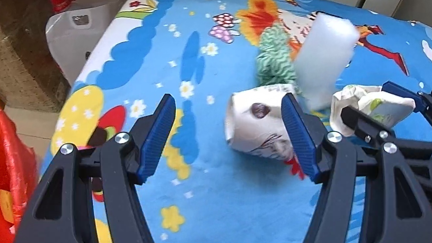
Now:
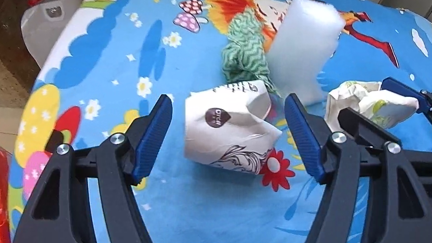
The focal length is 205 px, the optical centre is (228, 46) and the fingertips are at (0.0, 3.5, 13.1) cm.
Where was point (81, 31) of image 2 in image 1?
[121, 38]
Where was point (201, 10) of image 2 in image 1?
[233, 24]
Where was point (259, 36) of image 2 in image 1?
[287, 47]
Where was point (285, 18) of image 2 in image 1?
[308, 32]
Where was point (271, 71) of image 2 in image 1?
[298, 76]
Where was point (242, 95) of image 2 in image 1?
[277, 94]
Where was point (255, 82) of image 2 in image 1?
[286, 85]
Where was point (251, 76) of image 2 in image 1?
[281, 81]
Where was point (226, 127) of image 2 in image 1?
[266, 118]
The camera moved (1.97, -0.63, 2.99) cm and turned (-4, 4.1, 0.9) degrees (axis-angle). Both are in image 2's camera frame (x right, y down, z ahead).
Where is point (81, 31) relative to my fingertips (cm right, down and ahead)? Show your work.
Match in image 1: (121, 38)
Lens distortion: too large to triangulate
Estimated depth: about 19.5 cm
Right of the camera: about -17.4 cm
Down from the camera: about -1.8 cm
Offset = (right, down, depth) - fingertips = (-17.4, -1.8, 19.5) - (0.0, 3.5, 13.1) = (-17.4, -5.3, 6.4) cm
Between the fingers? no
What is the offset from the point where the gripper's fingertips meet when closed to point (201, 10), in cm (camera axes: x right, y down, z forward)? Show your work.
Match in image 1: (233, 24)
Lens distortion: small
Corrected for the turn = (233, 24) rotated by (4, -4.1, -0.9) degrees = (218, 9)
Shift in x = 218 - 201 = 17 px
Pixels from centre = 218 - 228 = -10 px
Depth = (focal length * move right - pixels from centre * move ahead) / shift = (205 * 1.97 - (-10) * 2.99) / 17 = (403.85 - (-29.9)) / 17 = 433.75 / 17 = 25.5 cm
Right of the camera = (x - centre x) * depth / focal length = (201 - 228) * 25.5 / 205 = -3.4 cm
Down from the camera = (y - centre y) * depth / focal length = (10 - 46) * 25.5 / 205 = -4.5 cm
Offset = (right, down, depth) - fingertips = (-3.4, -4.5, 25.5) - (0.0, 3.5, 13.1) = (-3.4, -8.0, 12.4) cm
Between the fingers? no
